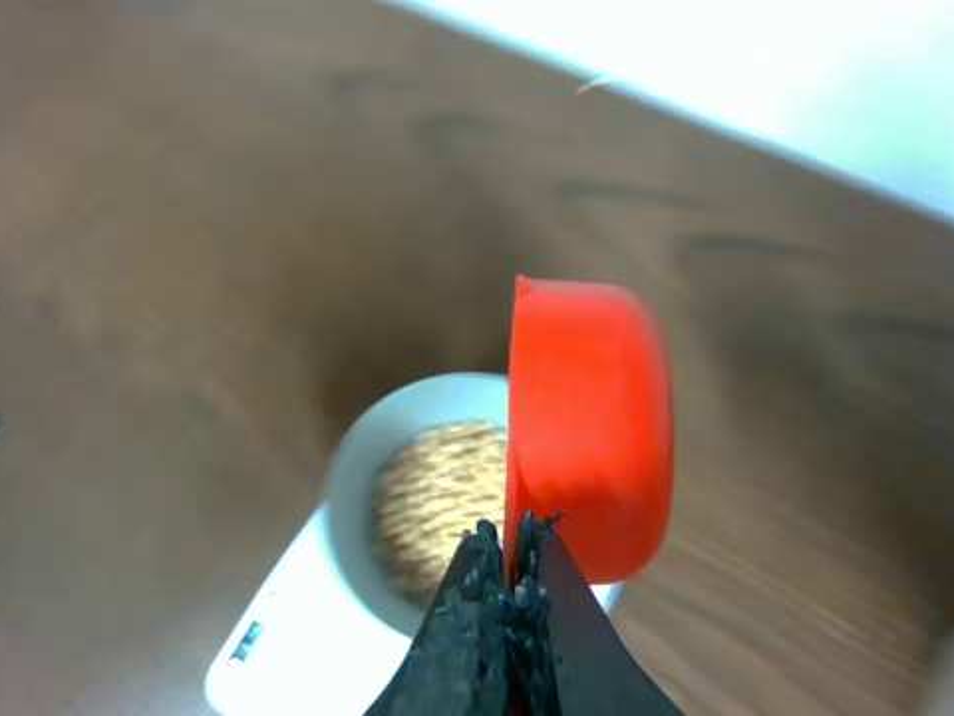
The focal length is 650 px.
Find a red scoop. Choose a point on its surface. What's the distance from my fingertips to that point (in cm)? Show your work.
Where the fingertips would meet: at (491, 591), depth ≈ 9.5 cm
Red scoop: at (589, 430), depth ≈ 10.9 cm
Forward = object depth − fingertip depth = 10.9 − 9.5 = 1.4 cm
Right of the fingertips ≈ 1.7 cm
Down from the fingertips ≈ -2.2 cm
Straight-line distance = √(forward² + right² + down²) = √(1.4² + 1.7² + (-2.2)²) = 3.1 cm
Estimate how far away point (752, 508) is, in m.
0.35
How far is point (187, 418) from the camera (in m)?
0.39
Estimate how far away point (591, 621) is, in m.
0.07
